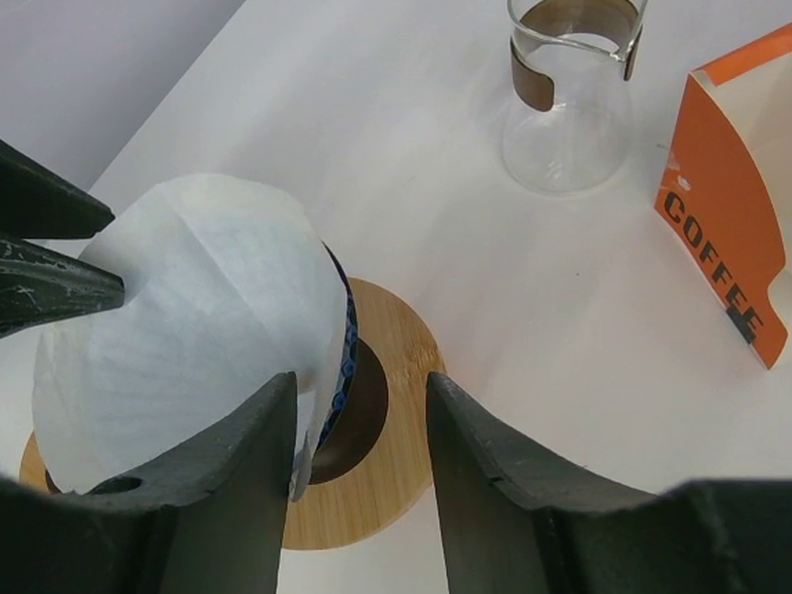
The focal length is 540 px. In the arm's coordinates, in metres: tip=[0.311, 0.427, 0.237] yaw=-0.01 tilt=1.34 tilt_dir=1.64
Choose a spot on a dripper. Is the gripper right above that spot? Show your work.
Dripper: at (347, 352)
Going straight down, the gripper lands at: (359, 386)
Error right in the image ≈ -0.002 m
Error up in the image ≈ 0.008 m
Image right, in the arm's axes = (cos(yaw), sin(yaw)) = (cos(-0.01), sin(-0.01)) = (1.000, -0.010)
Image up, in the arm's axes = (-sin(yaw), cos(yaw)) = (0.010, 1.000)
Move = error right × image right + error up × image up = -0.002 × (1.000, -0.010) + 0.008 × (0.010, 1.000) = (-0.002, 0.008) m
New position = tip + move = (0.311, 0.427) + (-0.002, 0.008) = (0.309, 0.435) m
Distance to move = √((-0.002)² + 0.008²) = 0.008 m
Lined up (within 0.02 m)? 0.008 < 0.02, so yes
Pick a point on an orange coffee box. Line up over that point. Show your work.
Orange coffee box: at (731, 198)
Going straight down, the gripper lands at: (359, 386)
Error right in the image ≈ 0.155 m
Error up in the image ≈ 0.126 m
Image right, in the arm's axes = (cos(yaw), sin(yaw)) = (cos(-0.01), sin(-0.01)) = (1.000, -0.010)
Image up, in the arm's axes = (-sin(yaw), cos(yaw)) = (0.010, 1.000)
Move = error right × image right + error up × image up = 0.155 × (1.000, -0.010) + 0.126 × (0.010, 1.000) = (0.156, 0.124) m
New position = tip + move = (0.311, 0.427) + (0.156, 0.124) = (0.467, 0.551) m
Distance to move = √(0.156² + 0.124²) = 0.199 m
Lined up already (within 0.02 m)? 0.199 ≥ 0.02, so no
